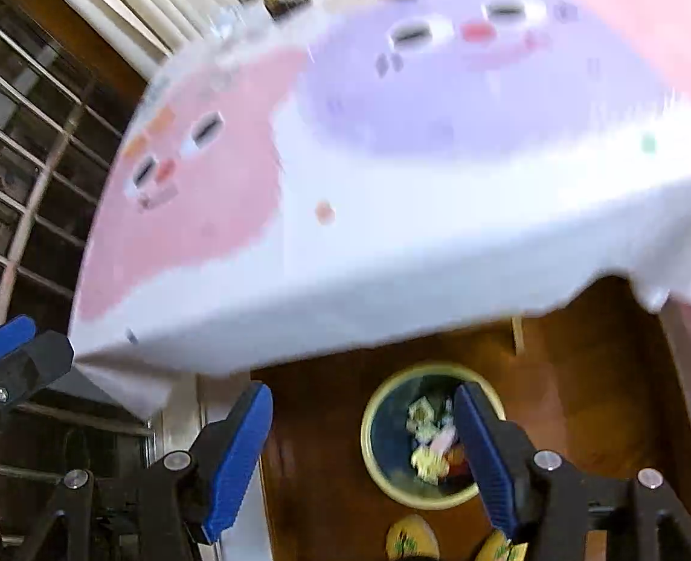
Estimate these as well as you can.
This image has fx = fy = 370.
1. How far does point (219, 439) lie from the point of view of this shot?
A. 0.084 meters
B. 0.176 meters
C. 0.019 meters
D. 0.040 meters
A.
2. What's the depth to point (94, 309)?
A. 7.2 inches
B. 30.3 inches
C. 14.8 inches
C.
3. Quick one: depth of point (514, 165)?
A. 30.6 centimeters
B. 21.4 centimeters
B.
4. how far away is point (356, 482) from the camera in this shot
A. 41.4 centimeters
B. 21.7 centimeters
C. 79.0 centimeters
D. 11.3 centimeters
C.
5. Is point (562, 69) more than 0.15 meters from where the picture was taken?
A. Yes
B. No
A.
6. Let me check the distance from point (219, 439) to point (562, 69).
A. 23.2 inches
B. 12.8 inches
B.
